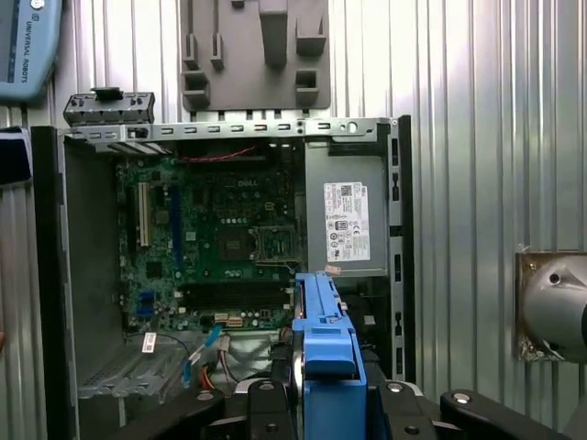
what's the real distance the spot at pixel (142, 122) to the spot at pixel (533, 259)
(in cm)
54.7
For this image, is the grey power-supply box less than 70 cm away from the camera?
Yes.
Give a pixel on the green motherboard, and its distance along the optical axis in cm.
(212, 238), 49.8 cm
Could you check if the spot at pixel (567, 27) is closer to the camera than 33 cm?
No.
